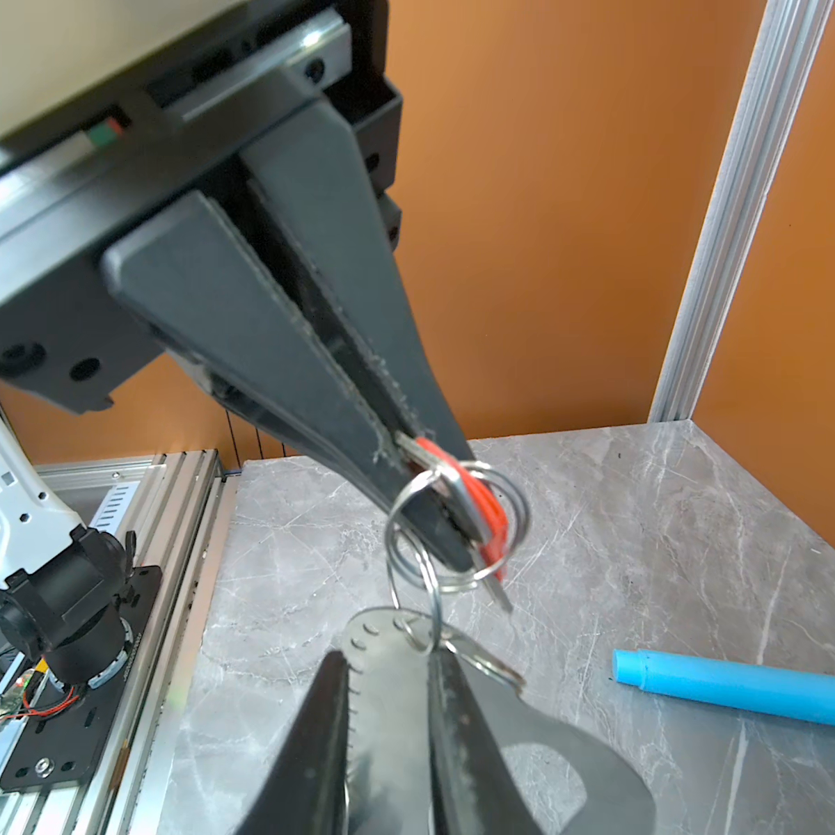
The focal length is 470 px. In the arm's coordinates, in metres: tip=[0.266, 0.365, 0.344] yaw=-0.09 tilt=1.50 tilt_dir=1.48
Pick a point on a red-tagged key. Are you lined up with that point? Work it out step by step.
Red-tagged key: at (491, 517)
Where the gripper would land, going straight down: below the image
Offset right in the image ~ 0.019 m
Offset up in the image ~ 0.003 m
Image right, in the arm's axes = (cos(yaw), sin(yaw)) = (cos(-0.09), sin(-0.09)) = (0.996, -0.090)
Image up, in the arm's axes = (-sin(yaw), cos(yaw)) = (0.090, 0.996)
Move = offset right * image right + offset up * image up = 0.019 * (0.996, -0.090) + 0.003 * (0.090, 0.996) = (0.019, 0.001) m
Target = tip + move = (0.266, 0.365) + (0.019, 0.001) = (0.285, 0.366) m
Length of the move = sqrt(0.019**2 + 0.001**2) = 0.019 m
Lined up (within 0.02 m)? 0.019 < 0.02, so yes
